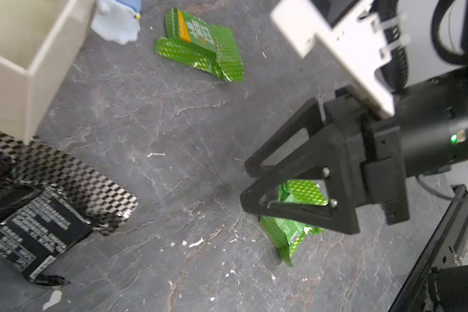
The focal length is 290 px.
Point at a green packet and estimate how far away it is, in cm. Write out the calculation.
Position in the image: (198, 43)
Endpoints: (165, 30), (241, 59)
Apparent size = √((241 - 165)² + (59 - 30)²) = 81 px
Actual size ≈ 8.0 cm
Distance = focal length · actual size / apparent size = 290 · 8.0 / 81 = 28.6 cm
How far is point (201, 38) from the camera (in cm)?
28.1
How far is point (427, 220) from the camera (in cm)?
46.4
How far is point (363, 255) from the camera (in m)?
0.345
